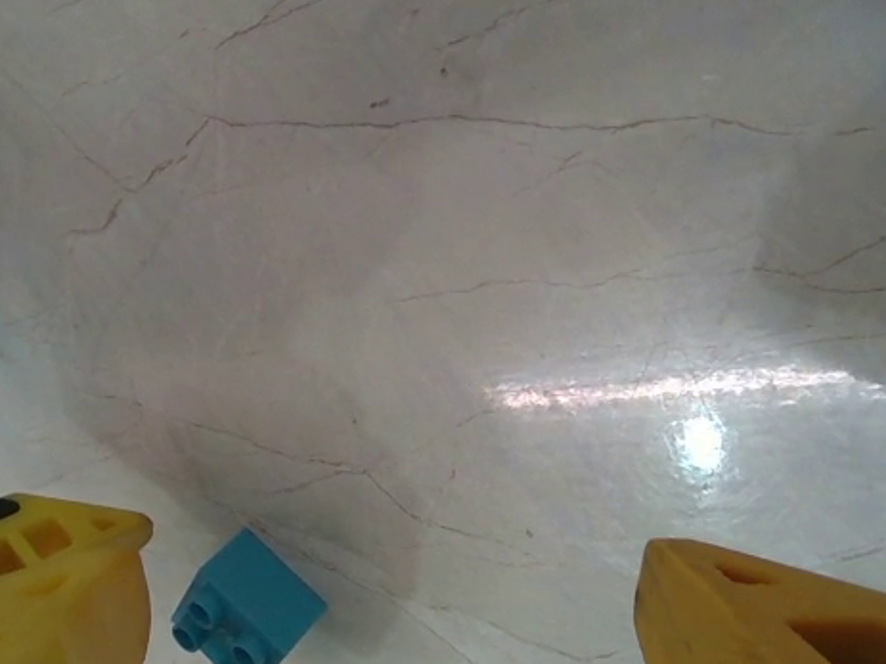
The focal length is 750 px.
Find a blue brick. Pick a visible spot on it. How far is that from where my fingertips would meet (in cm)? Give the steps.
Where the fingertips would meet: at (389, 584), depth: about 9.3 cm
Blue brick: at (243, 613), depth: about 19.3 cm
Ahead = object depth - fingertip depth = 19.3 - 9.3 = 10.0 cm
Right of the fingertips: about -3.6 cm
Down from the fingertips: about 4.5 cm
Total distance = sqrt(ahead^2 + right^2 + down^2) = sqrt(10.0^2 + (-3.6)^2 + 4.5^2) = 11.5 cm
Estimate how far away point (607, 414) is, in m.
0.136
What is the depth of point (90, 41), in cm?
16.8
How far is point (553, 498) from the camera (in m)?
0.150
